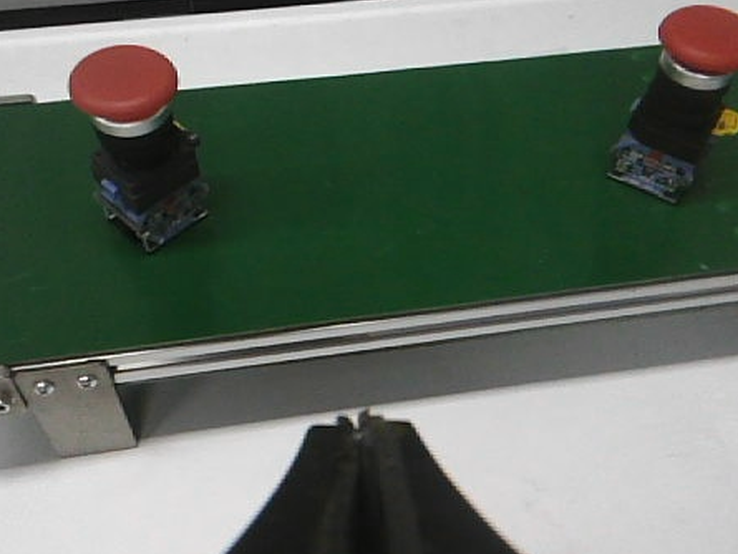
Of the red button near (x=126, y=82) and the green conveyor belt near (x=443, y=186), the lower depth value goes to the red button.
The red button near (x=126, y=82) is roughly 4 cm across.
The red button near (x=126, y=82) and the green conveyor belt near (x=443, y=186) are 14 cm apart.
